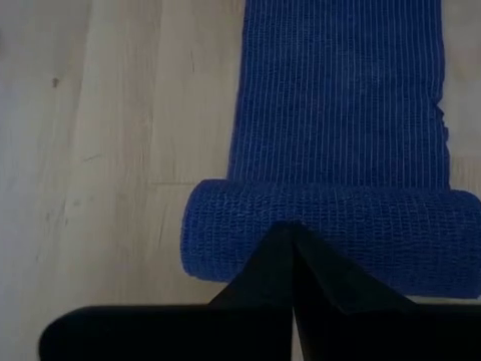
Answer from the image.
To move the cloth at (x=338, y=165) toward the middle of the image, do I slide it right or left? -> left
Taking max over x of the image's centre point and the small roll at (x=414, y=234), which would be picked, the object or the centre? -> the object
